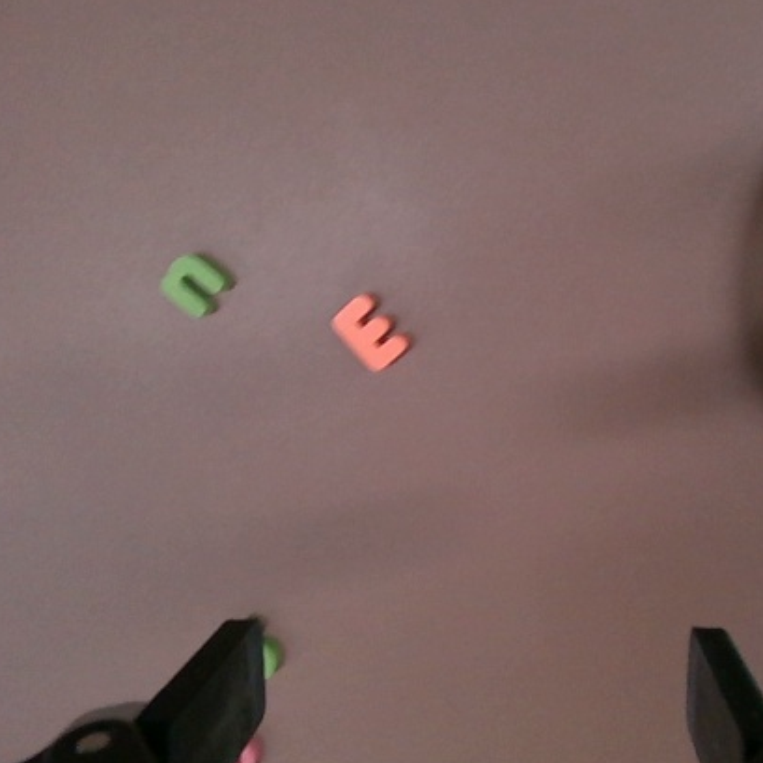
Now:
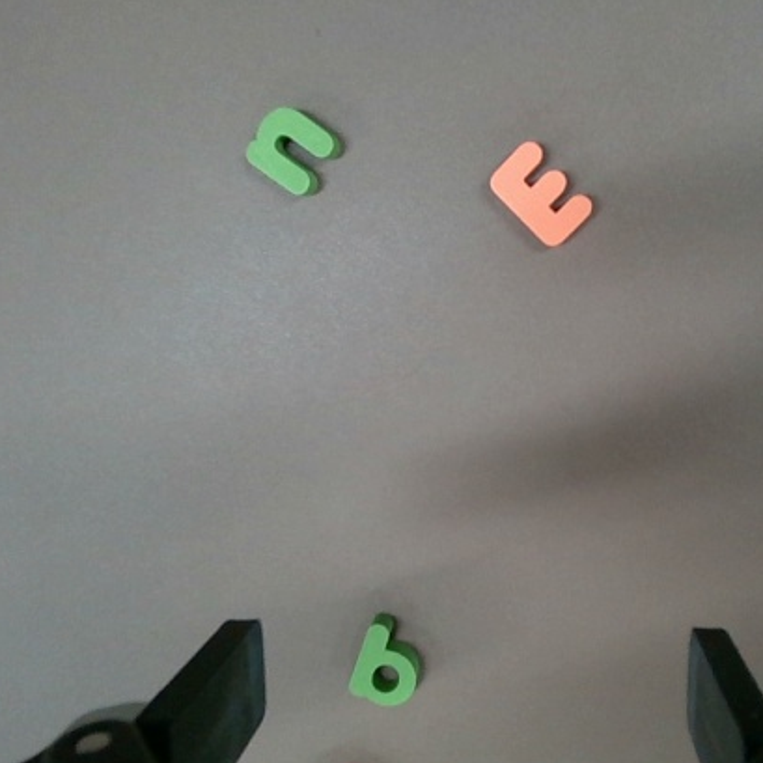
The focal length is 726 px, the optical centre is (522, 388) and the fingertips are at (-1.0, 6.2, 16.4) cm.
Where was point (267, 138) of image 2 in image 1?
[175, 276]
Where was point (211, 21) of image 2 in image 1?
[135, 186]
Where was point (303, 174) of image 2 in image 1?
[201, 302]
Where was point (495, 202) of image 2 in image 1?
[337, 335]
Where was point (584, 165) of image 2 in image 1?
[402, 313]
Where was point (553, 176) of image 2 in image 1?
[377, 321]
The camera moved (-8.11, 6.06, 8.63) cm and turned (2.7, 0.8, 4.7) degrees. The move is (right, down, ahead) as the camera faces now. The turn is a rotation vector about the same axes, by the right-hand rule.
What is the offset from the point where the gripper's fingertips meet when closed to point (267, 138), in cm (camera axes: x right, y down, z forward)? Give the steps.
In image 1: (175, 276)
Lens distortion: small
With the camera's turn undone = (175, 276) rotated by (-2.7, -0.8, -4.7) degrees = (158, 339)
Parallax in y = 339 − 138 = 201 px
Pixels from centre = 339 − 388 = -49 px
Depth = (focal length × move down − pixels from centre × move ahead) / parallax = (726 × 6.06 − (-49) × 8.63) / 201 = (4399.56 − (-422.87)) / 201 = 4822.43 / 201 = 24.0 cm
Right of the camera = (x − centre x) × depth / focal length = (267 − 522) × 24.0 / 726 = -8.4 cm
Down from the camera = (y − centre y) × depth / focal length = (138 − 388) × 24.0 / 726 = -8.3 cm
Offset = (right, down, depth) − fingertips = (-8.4, -8.3, 24.0) − (-1.0, 6.2, 16.4) = (-7.4, -14.5, 7.6) cm
Between the fingers? no
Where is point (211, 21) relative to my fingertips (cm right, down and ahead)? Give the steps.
In image 1: (135, 186)
Lens distortion: small
With the camera's turn undone = (135, 186) rotated by (-2.7, -0.8, -4.7) degrees = (112, 253)
Parallax in y = 253 − 21 = 232 px
Pixels from centre = 253 − 388 = -135 px
Depth = (focal length × move down − pixels from centre × move ahead) / parallax = (726 × 6.06 − (-135) × 8.63) / 232 = (4399.56 − (-1165.05)) / 232 = 5564.61 / 232 = 24.0 cm
Right of the camera ≈ -10.4 cm
Down from the camera ≈ -12.3 cm
Offset = (right, down, depth) − fingertips = (-10.4, -12.3, 24.0) − (-1.0, 6.2, 16.4) = (-9.4, -18.5, 7.6) cm
Between the fingers? no
